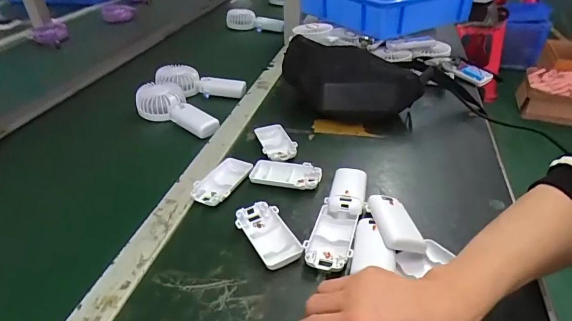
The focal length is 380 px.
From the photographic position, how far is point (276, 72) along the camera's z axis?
87.2cm

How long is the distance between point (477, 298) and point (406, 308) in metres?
0.051

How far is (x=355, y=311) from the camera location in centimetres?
27.0

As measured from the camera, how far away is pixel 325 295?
1.012ft

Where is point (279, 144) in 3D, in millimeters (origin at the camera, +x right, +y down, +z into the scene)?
(-10, -26, 594)

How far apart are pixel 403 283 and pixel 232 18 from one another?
3.772 ft

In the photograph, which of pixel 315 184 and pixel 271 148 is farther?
pixel 271 148

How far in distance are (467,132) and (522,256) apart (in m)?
0.381

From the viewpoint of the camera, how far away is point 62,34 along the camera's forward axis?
1192 mm

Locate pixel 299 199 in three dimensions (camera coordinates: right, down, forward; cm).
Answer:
(1.7, 5.2, 49.6)

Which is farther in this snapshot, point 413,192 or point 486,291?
point 413,192

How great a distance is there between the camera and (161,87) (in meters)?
0.732

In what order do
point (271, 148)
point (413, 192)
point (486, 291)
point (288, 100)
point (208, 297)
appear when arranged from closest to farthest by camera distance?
point (486, 291)
point (208, 297)
point (413, 192)
point (271, 148)
point (288, 100)

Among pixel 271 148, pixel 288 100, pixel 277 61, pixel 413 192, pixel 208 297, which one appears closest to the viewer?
pixel 208 297

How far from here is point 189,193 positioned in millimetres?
501

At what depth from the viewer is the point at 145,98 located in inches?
27.63

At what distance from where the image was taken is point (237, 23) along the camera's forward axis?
4.082 feet

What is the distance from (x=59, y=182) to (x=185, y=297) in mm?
582

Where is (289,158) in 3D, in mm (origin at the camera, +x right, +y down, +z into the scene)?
(5, -4, 564)

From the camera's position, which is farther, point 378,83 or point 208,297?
point 378,83

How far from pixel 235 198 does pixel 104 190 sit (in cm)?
49.0

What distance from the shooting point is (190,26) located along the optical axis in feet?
3.965

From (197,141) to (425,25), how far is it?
57.4 cm
